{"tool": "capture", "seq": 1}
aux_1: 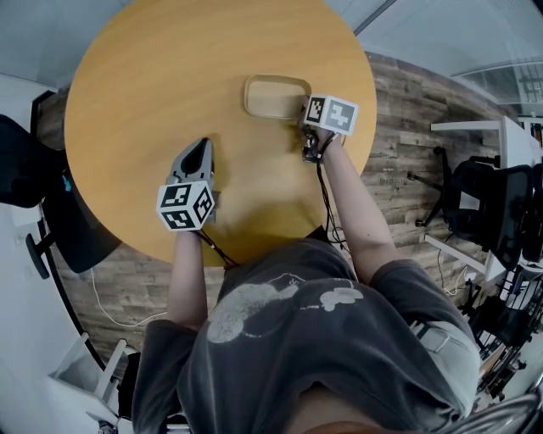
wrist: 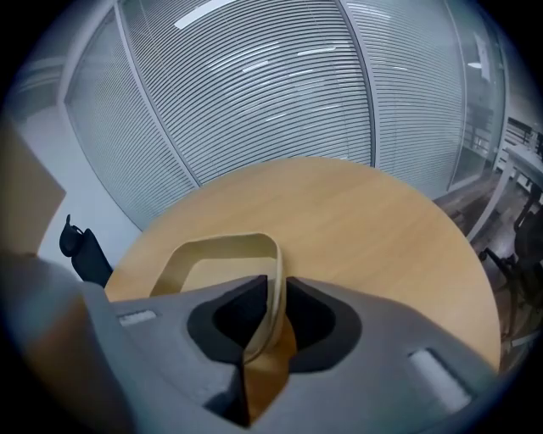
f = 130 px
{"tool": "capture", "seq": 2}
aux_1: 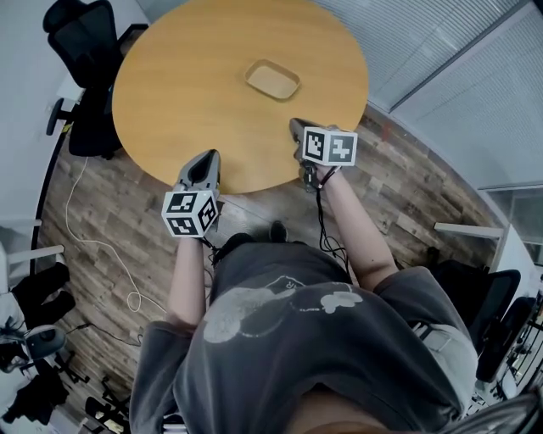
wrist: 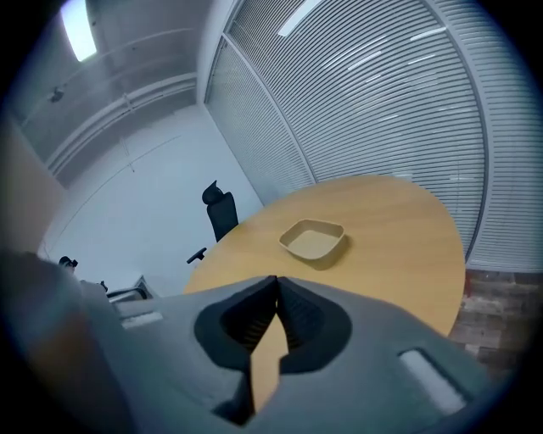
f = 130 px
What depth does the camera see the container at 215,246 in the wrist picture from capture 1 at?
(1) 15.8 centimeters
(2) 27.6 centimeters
1
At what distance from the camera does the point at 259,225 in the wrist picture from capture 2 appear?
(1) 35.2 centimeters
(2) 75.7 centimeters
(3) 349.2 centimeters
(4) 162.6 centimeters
2
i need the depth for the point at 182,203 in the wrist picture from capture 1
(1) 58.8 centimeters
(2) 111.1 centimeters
1
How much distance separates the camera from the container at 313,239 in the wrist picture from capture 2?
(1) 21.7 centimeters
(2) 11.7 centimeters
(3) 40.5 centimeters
3
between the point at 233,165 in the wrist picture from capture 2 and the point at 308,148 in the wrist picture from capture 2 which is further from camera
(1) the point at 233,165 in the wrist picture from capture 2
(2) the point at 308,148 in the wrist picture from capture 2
1
